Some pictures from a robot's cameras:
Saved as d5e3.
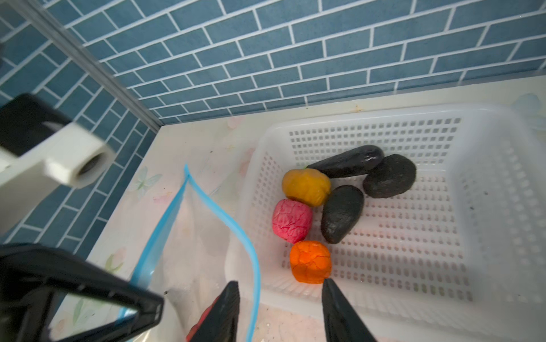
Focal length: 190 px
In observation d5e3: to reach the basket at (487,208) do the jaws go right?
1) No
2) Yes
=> 2
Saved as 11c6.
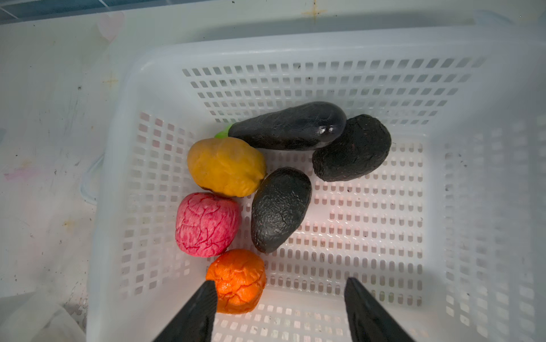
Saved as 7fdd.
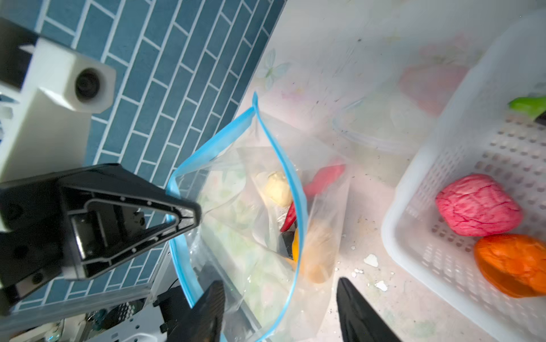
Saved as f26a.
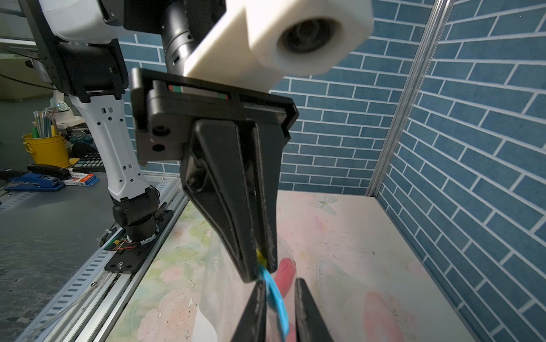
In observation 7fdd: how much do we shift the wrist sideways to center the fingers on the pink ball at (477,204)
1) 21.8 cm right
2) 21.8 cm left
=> 1
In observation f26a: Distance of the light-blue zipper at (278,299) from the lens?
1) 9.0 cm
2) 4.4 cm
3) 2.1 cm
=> 1
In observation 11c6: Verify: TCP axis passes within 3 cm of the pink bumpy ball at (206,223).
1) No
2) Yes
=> 1
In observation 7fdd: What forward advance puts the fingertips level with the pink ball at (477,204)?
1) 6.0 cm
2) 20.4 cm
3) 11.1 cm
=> 3
